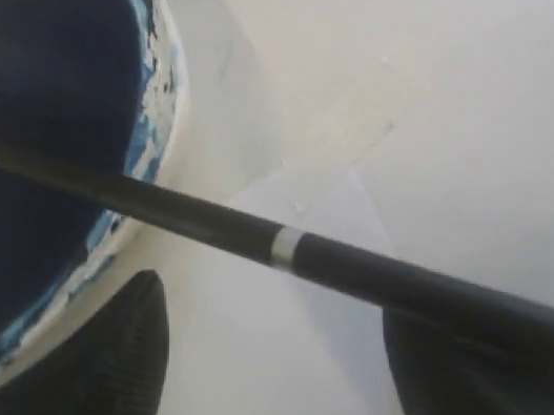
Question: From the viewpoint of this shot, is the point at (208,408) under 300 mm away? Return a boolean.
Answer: True

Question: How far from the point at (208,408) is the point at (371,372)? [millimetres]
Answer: Just about 53 mm.

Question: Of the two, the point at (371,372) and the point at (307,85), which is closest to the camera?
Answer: It's the point at (371,372).

